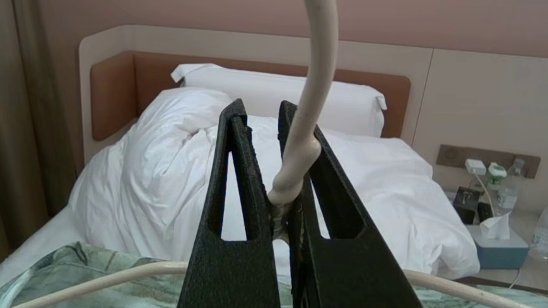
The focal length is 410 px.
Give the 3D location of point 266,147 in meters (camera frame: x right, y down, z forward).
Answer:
(-0.023, -0.019, 1.059)

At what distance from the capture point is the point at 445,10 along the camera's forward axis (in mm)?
1500

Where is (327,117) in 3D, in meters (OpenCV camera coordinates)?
(0.172, -0.122, 1.351)

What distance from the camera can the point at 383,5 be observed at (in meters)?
1.516

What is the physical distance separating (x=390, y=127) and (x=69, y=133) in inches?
60.51

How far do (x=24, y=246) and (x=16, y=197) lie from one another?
75.3cm

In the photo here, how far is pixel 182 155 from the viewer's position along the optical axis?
1.027 metres

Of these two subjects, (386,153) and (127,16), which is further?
(127,16)

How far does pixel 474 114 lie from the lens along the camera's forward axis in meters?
1.621

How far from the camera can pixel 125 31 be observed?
1665 mm

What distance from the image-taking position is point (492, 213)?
1.614m

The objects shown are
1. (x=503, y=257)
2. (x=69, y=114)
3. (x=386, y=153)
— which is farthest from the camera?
(x=69, y=114)

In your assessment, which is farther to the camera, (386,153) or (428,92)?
(428,92)

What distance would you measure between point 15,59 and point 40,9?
26.1cm

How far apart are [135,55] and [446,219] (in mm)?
1308

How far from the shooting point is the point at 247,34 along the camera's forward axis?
161.4 cm

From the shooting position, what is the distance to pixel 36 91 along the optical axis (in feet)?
6.053

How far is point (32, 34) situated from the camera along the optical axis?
5.727 feet

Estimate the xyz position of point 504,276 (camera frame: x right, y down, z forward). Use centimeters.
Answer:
(72.7, 38.6, 137.2)

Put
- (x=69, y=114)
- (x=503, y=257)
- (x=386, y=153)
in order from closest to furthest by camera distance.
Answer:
(x=386, y=153) → (x=503, y=257) → (x=69, y=114)

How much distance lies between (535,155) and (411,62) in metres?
0.616

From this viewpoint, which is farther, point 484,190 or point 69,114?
point 69,114

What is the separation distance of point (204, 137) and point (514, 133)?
1240 millimetres
